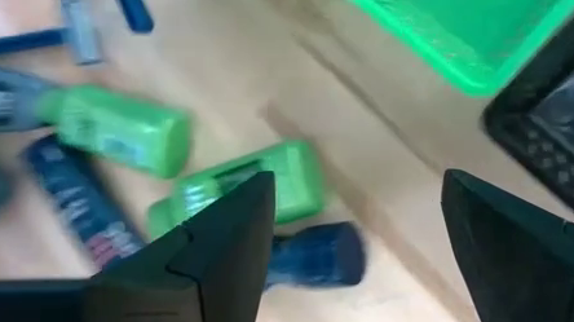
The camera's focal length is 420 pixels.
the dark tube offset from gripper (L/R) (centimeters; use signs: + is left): 1.3
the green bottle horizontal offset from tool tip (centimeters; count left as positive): 2.5
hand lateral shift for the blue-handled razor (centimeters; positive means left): 18.8
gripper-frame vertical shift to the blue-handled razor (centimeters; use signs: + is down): -1.4
